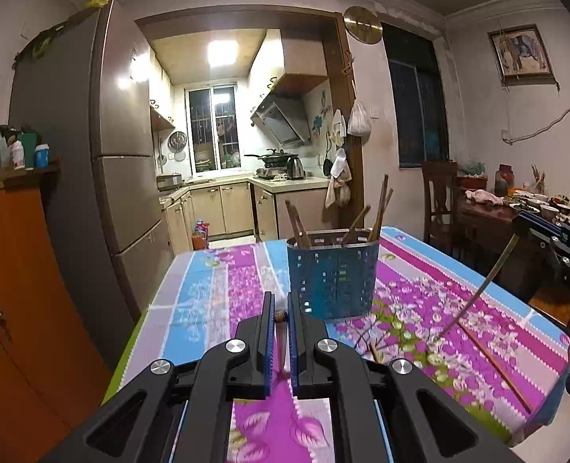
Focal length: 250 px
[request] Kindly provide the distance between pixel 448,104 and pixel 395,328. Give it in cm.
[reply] About 251 centimetres apart.
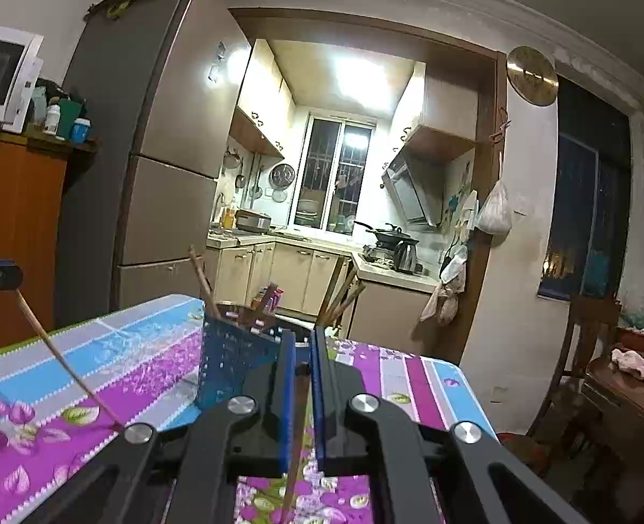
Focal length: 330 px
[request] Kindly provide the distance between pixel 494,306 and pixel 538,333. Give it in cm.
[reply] About 36 centimetres apart.
